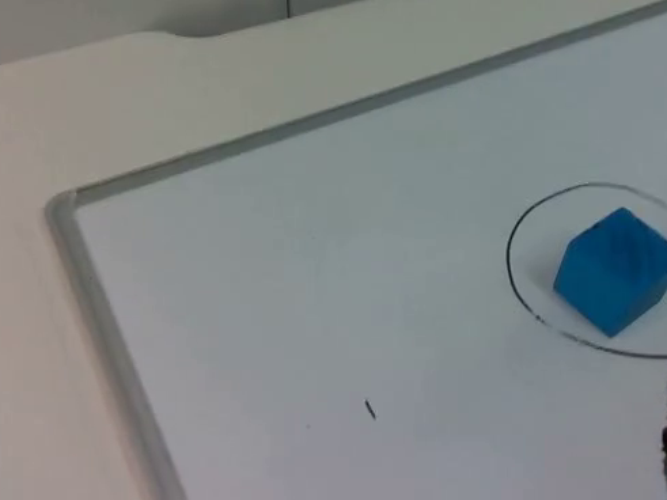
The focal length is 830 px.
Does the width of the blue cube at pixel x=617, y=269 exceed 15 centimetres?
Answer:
Nope.
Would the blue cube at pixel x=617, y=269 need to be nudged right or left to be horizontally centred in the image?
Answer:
Left.
